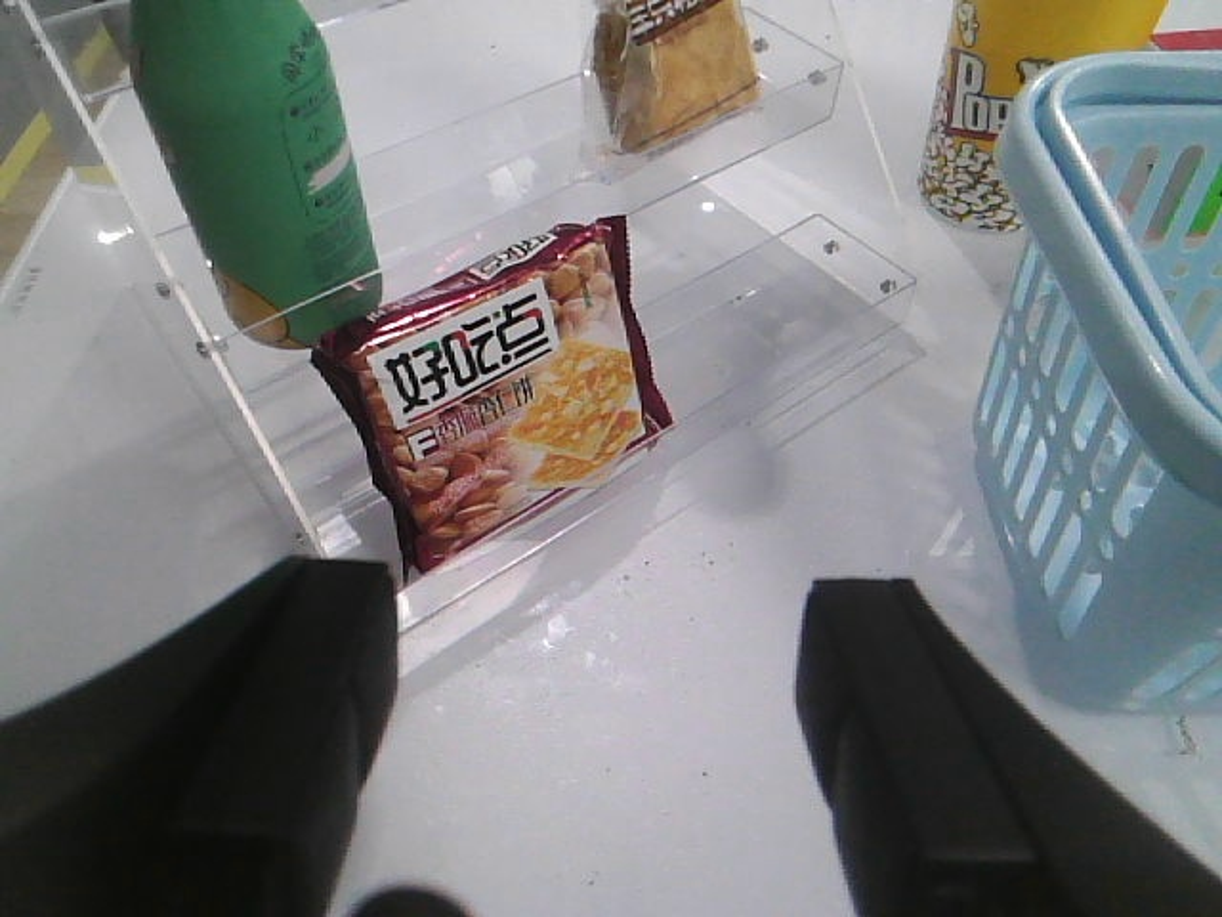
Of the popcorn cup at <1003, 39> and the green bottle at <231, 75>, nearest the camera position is the green bottle.
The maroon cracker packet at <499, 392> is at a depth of 39.4 centimeters.
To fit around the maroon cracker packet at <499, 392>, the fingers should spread 13.6 centimeters.
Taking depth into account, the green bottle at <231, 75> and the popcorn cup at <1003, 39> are 40.0 centimeters apart.
